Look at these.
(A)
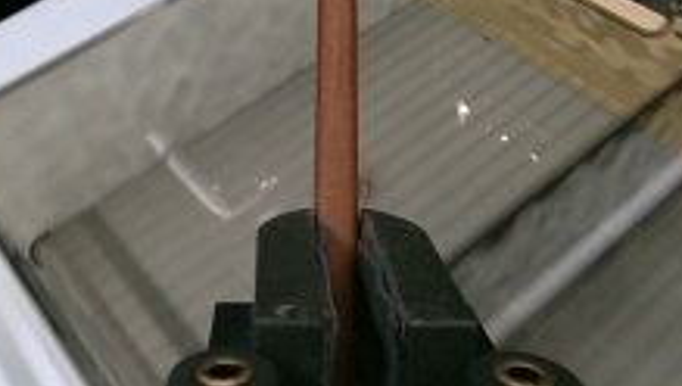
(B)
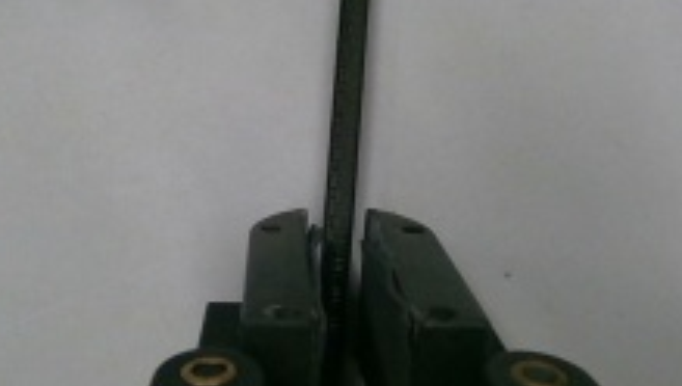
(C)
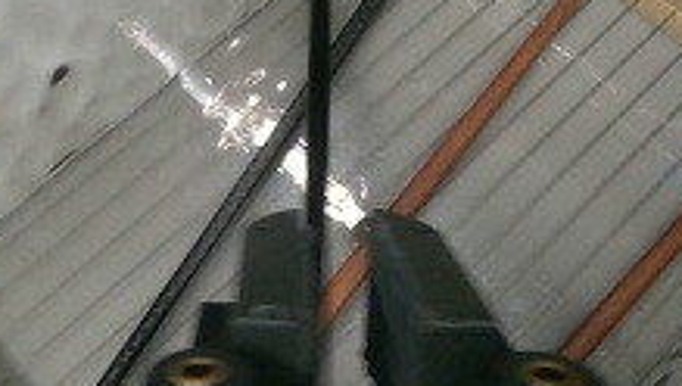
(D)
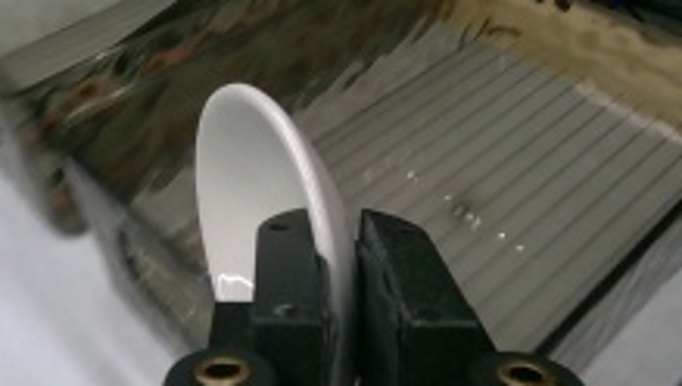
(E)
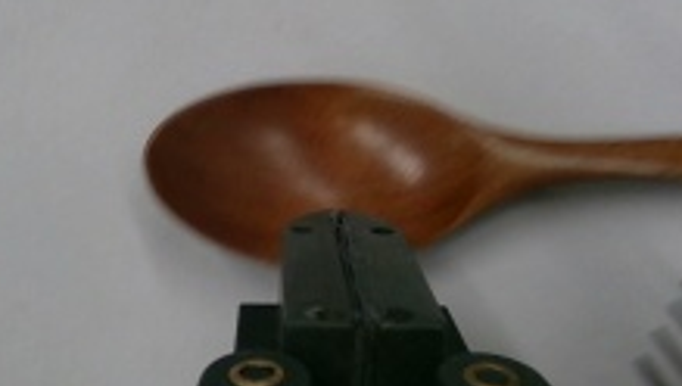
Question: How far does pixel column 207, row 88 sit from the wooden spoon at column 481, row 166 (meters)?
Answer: 0.066

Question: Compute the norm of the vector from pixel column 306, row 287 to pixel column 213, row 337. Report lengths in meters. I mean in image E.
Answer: 0.060

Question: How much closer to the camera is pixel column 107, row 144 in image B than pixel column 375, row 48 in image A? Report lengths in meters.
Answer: 0.220

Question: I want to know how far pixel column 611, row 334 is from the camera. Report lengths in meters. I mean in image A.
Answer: 0.250

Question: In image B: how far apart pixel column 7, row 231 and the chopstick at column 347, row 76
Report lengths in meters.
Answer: 0.068

